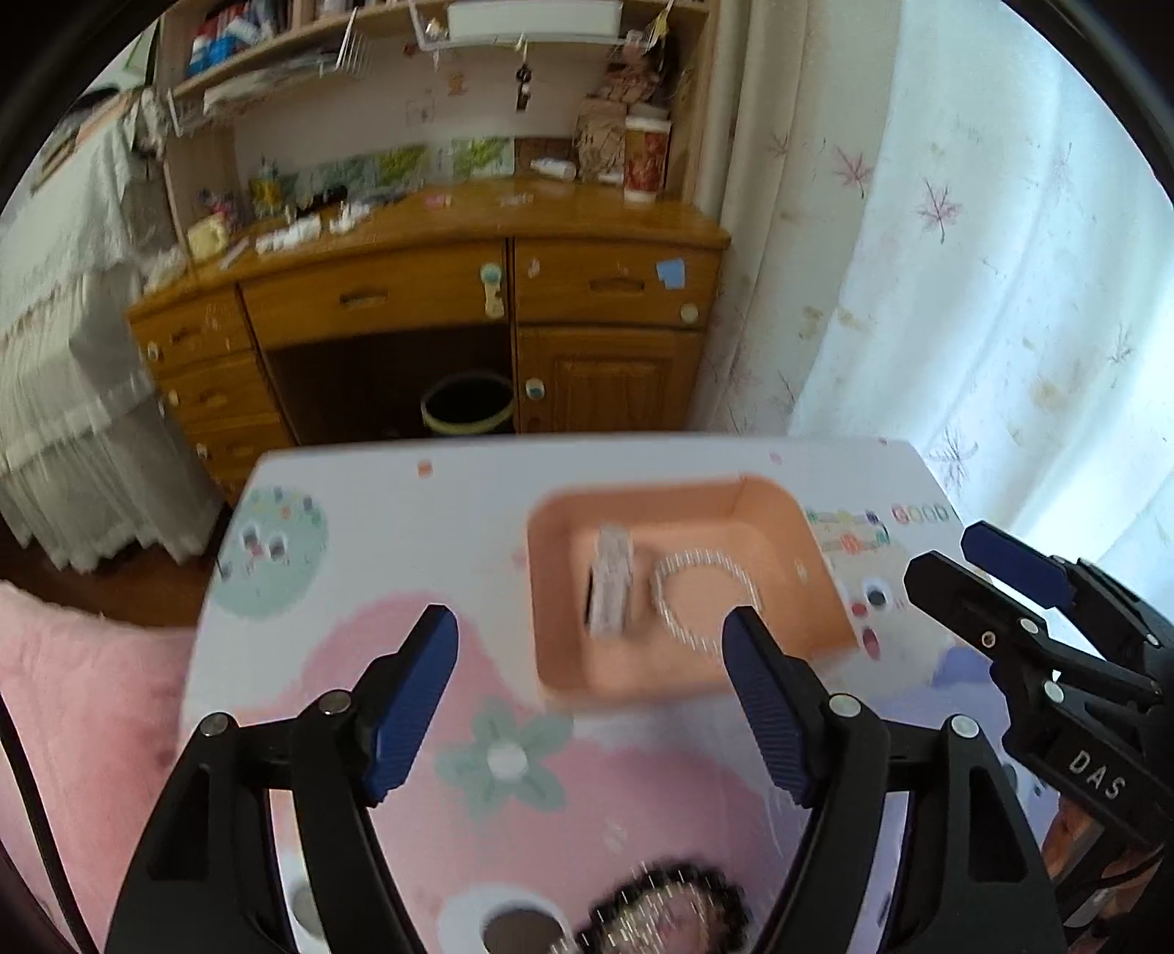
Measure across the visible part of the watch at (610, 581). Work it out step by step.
Physical span ≈ 6.1 cm
Edges: (605, 636), (617, 526)
Apparent span = √((617 - 605)² + (636 - 526)²) = 111 px
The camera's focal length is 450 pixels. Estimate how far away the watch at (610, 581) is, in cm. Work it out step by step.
Distance from the camera = focal length · physical span / apparent span = 450 · 6.1 / 111 = 24.7 cm
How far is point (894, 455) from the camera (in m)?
0.392
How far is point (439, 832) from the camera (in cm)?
17.9
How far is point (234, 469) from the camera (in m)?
0.861
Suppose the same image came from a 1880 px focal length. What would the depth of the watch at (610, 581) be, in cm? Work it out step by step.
Distance from the camera = focal length · physical span / apparent span = 1880 · 6.1 / 111 = 103.3 cm
